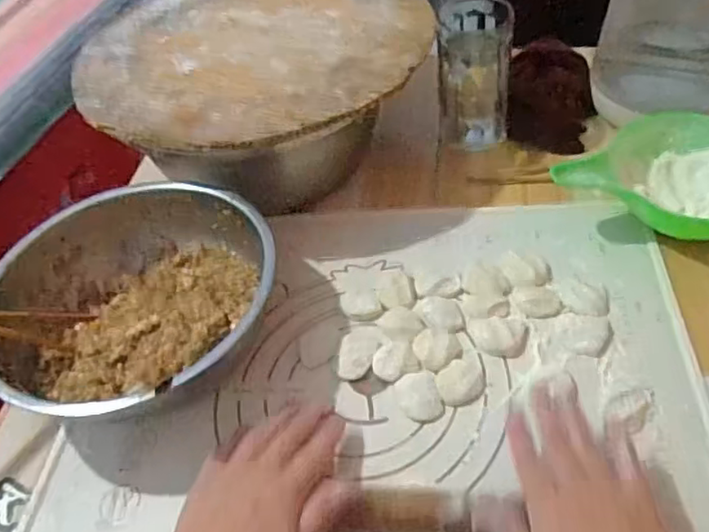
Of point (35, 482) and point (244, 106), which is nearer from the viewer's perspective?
point (35, 482)

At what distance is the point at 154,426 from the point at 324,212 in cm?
25.8

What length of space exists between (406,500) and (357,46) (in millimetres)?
419

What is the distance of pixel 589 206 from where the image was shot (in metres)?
0.592

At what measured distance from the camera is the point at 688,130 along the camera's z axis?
1.920ft

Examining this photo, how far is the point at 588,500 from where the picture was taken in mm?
358

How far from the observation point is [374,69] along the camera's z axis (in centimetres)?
56.8

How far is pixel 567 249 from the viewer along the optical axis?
56.2cm

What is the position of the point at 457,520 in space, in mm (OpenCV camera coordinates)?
(65, 161, 389)

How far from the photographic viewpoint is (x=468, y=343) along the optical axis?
1.661 feet

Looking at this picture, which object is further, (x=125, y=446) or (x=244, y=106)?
(x=244, y=106)

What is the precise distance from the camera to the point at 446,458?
0.448m

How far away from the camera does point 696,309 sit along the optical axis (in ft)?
1.649

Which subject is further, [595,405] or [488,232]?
[488,232]

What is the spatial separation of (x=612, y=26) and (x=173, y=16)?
0.479 metres

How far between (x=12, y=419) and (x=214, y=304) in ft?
0.594

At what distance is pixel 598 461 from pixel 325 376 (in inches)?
8.69

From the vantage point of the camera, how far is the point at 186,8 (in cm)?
71.1

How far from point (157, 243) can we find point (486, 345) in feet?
1.069

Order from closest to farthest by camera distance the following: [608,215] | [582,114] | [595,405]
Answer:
1. [595,405]
2. [608,215]
3. [582,114]

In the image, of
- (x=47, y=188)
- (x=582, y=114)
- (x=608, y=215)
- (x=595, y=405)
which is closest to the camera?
(x=595, y=405)

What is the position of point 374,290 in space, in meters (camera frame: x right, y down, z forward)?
(0.018, 0.021, 0.550)

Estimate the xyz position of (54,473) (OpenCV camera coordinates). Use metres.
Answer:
(-0.227, 0.157, 0.485)
